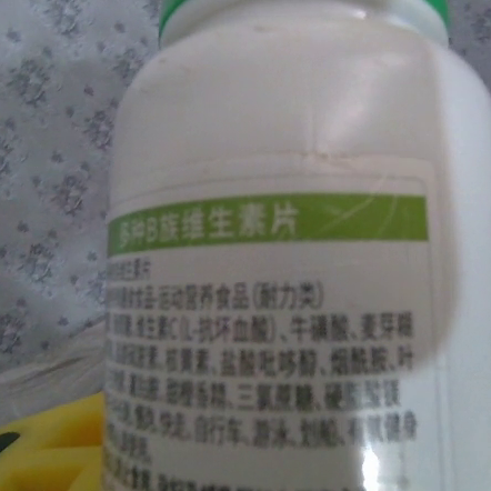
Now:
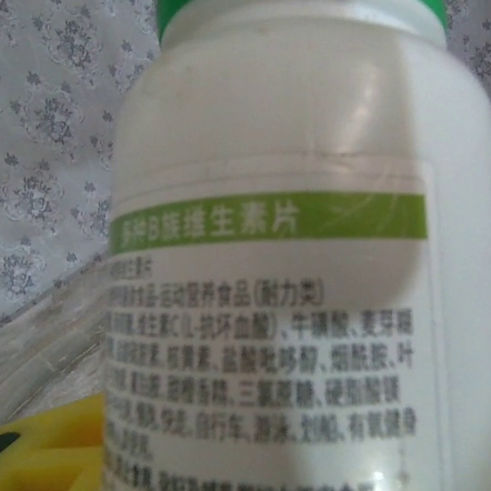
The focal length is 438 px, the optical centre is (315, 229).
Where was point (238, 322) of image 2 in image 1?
moved
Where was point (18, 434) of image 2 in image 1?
on the gripper
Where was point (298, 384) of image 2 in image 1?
moved
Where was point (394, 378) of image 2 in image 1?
moved
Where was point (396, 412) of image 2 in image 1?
moved
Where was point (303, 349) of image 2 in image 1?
moved
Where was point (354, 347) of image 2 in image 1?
moved
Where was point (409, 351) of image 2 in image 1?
moved
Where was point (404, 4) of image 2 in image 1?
moved
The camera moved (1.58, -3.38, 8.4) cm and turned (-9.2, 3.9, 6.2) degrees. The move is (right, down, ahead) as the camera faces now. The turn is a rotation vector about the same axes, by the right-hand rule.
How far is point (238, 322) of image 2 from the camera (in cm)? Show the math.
Match in image 1: it moved, so can't triangulate
Depth ≈ 4.5 cm
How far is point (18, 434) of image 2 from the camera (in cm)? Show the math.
Match in image 1: it moves with the camera, so can't triangulate
Depth ≈ 6.2 cm
